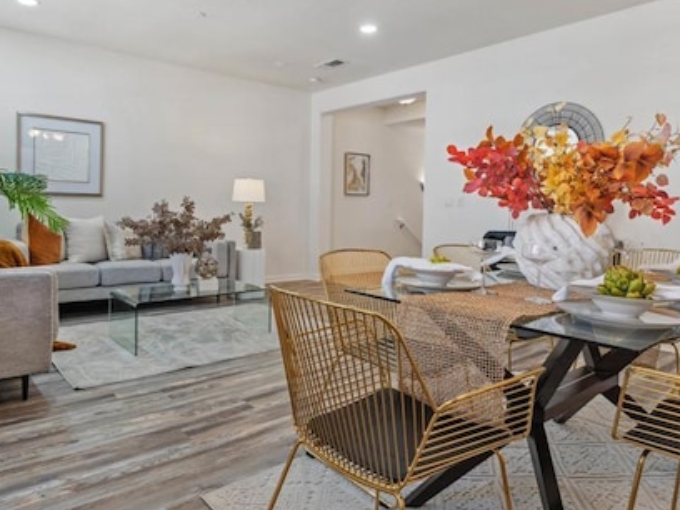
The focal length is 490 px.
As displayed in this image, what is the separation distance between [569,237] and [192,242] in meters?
2.80

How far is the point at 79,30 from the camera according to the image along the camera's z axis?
4511mm

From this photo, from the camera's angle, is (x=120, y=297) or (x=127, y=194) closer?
(x=120, y=297)

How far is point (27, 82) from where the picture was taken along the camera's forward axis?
4654mm

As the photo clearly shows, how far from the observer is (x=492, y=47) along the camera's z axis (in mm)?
4731

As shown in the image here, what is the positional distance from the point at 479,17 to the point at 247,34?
2.10 m

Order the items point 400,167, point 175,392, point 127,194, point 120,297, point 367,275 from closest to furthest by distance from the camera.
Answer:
point 367,275 < point 175,392 < point 120,297 < point 127,194 < point 400,167

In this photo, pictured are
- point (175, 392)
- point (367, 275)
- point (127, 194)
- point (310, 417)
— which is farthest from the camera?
point (127, 194)

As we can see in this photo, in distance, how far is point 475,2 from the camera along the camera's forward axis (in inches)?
147

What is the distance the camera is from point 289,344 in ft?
4.16

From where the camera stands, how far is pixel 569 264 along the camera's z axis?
68.2 inches

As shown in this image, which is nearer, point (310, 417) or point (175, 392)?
point (310, 417)

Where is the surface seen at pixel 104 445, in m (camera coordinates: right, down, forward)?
(-1.00, 0.80, 2.08)

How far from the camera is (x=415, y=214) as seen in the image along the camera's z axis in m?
8.21

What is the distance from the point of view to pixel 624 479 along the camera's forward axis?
6.48ft

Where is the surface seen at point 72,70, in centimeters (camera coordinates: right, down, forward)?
(-278, -192, 489)

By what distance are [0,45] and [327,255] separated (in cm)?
438

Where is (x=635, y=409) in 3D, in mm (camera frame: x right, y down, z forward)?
(1065, 552, 1829)

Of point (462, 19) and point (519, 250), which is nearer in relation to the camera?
point (519, 250)

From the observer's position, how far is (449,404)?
1082 mm

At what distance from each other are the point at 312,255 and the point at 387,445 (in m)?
5.78

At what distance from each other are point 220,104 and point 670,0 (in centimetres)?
462

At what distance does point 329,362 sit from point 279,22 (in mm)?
3817
